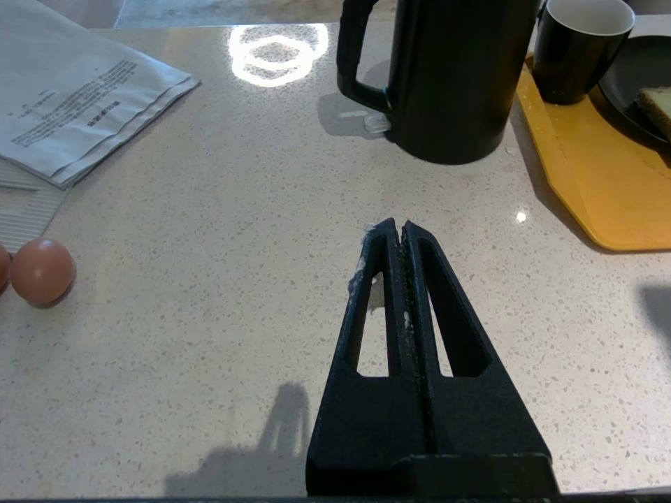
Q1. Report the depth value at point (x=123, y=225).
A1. 18.1 in.

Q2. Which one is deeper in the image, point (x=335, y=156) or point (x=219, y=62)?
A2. Point (x=219, y=62).

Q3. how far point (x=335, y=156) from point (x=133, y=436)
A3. 13.0 in.

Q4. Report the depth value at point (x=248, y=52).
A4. 24.4 in.

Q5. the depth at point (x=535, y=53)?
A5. 20.4 in.

